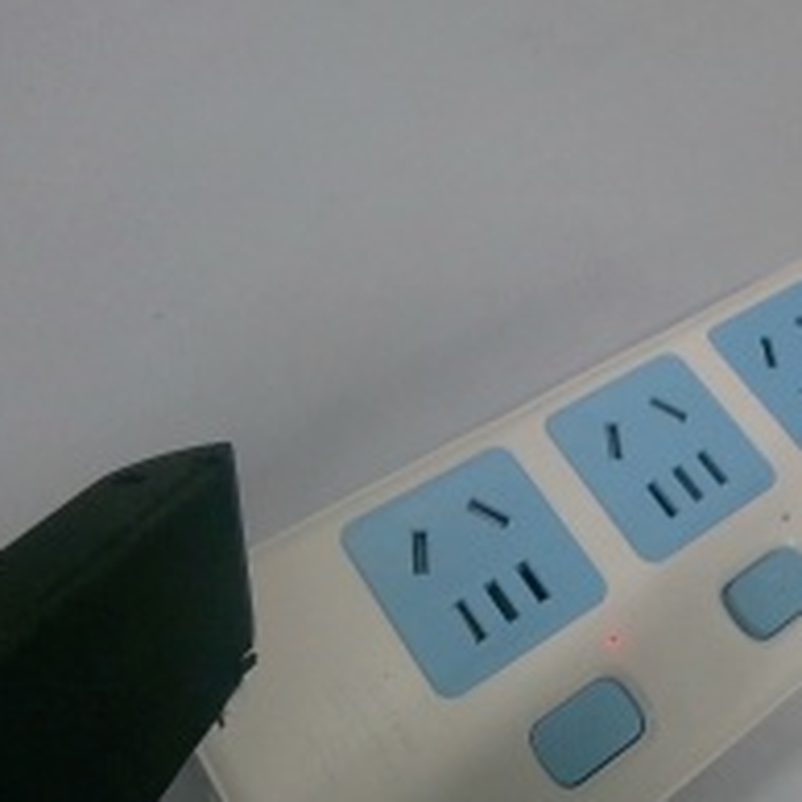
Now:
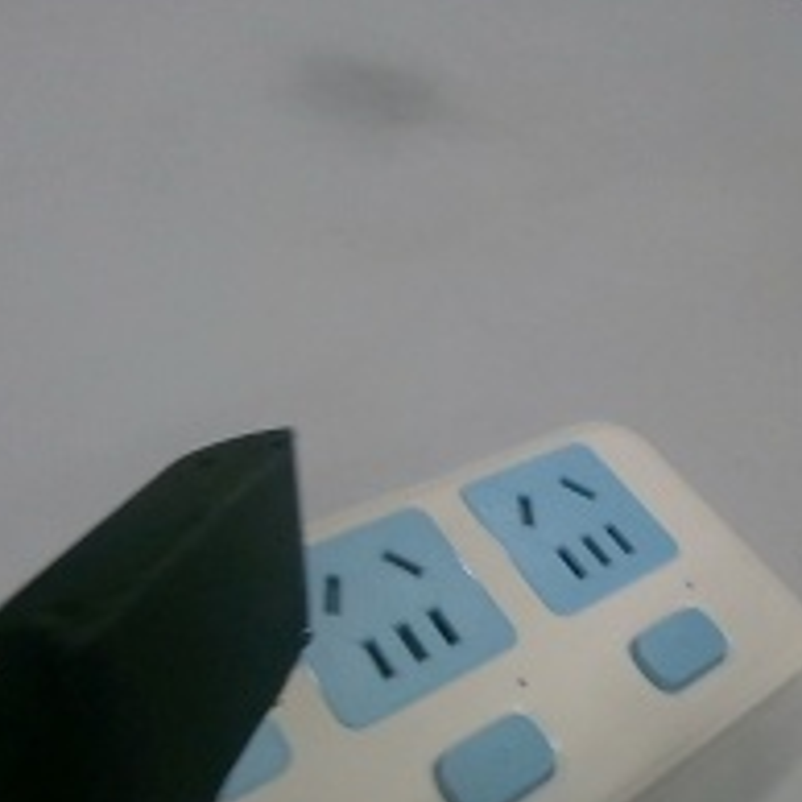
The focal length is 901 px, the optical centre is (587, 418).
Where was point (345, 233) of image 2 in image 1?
[530, 40]
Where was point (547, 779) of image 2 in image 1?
out of view
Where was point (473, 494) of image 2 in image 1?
[720, 336]
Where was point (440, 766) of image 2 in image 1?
[728, 592]
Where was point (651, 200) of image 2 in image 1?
out of view
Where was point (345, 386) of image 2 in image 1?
[558, 213]
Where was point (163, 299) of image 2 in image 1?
[375, 128]
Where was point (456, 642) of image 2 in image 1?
[724, 481]
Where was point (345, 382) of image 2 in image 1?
[557, 209]
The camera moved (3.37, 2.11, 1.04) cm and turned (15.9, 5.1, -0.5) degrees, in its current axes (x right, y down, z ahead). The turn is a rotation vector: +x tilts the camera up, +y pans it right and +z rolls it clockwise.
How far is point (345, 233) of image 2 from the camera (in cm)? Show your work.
In image 1: (530, 40)
Lens distortion: small
Without the rotation = (530, 40) rotated by (-15.9, -5.1, 0.5) degrees = (457, 307)
Disparity in x = 457 - 345 = 112 px
Pixels from centre = 457 - 587 = -130 px
Depth = (focal length * move right - pixels from centre * move ahead) / disparity = (901 * 3.37 - (-130) * 1.04) / 112 = (3036.37 - (-135.2)) / 112 = 3171.57 / 112 = 28.3 cm
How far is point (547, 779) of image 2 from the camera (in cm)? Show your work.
In image 1: out of view, so can't triangulate
Estimated depth ~ 14.3 cm
